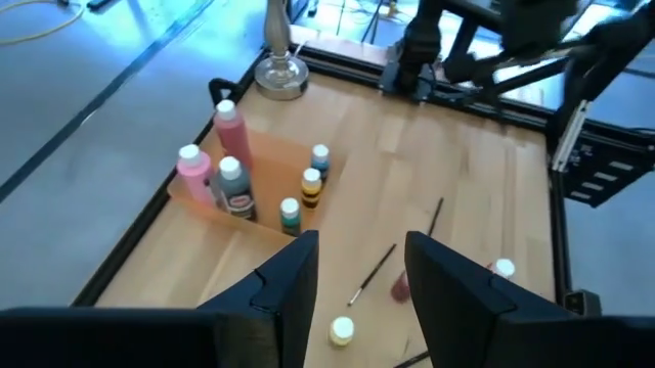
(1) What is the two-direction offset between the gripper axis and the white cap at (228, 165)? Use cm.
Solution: The alignment correction needed for the white cap at (228, 165) in the end effector's frame is 15.8 cm to the left and 7.7 cm down.
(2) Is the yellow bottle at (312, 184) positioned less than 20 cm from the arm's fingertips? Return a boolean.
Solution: False
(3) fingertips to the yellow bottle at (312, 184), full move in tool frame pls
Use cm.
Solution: Go 4.2 cm to the left, 12.9 cm down and 42.6 cm forward.
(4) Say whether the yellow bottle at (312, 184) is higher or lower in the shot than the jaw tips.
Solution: In the shot, the yellow bottle at (312, 184) appears higher than the jaw tips.
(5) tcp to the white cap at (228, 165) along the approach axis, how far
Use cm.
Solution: Around 36.0 cm forward.
